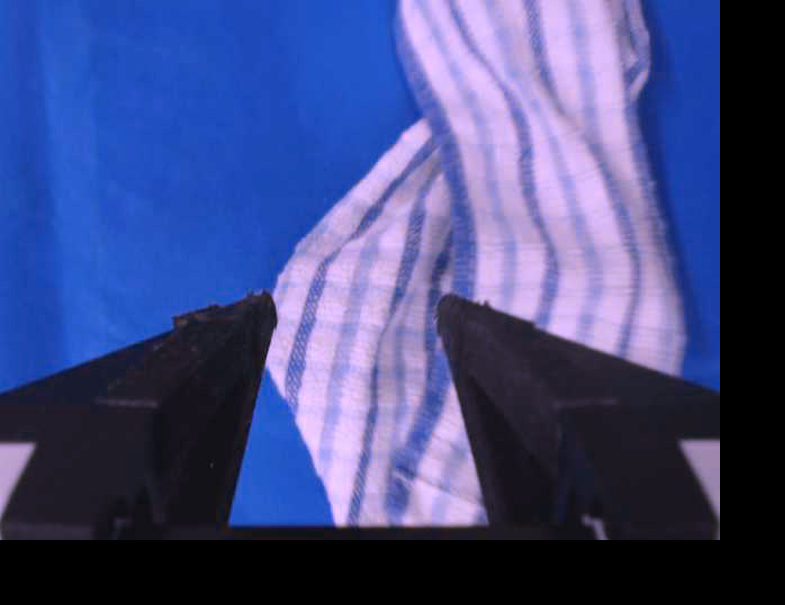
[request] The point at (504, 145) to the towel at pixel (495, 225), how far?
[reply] That's roughly 2.6 cm.
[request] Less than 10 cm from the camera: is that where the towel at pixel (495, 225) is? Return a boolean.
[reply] False
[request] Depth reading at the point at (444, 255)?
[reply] The depth is 23.9 cm.
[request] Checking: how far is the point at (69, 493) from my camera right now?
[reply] It's about 6.6 cm away.
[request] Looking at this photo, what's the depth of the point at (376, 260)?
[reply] Roughly 23.9 cm from the viewpoint.
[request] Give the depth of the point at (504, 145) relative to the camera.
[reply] That's 23.3 cm.
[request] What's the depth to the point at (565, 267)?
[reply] Roughly 23.0 cm.
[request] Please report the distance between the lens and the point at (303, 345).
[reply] I'd say 23.6 cm.
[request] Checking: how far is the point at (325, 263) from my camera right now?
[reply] It's roughly 24.2 cm from the lens.
